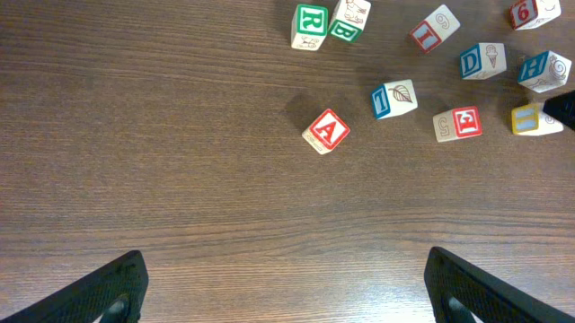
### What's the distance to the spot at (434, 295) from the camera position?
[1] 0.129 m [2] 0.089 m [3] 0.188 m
2

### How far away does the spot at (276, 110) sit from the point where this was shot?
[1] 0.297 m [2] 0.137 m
1

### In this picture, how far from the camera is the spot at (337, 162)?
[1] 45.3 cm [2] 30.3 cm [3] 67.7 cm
2

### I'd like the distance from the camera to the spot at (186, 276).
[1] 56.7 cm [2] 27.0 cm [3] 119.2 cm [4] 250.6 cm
2

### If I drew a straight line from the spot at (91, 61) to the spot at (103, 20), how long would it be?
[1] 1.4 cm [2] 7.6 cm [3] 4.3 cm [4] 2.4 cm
3

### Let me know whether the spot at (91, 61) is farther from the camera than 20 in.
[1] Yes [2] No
2

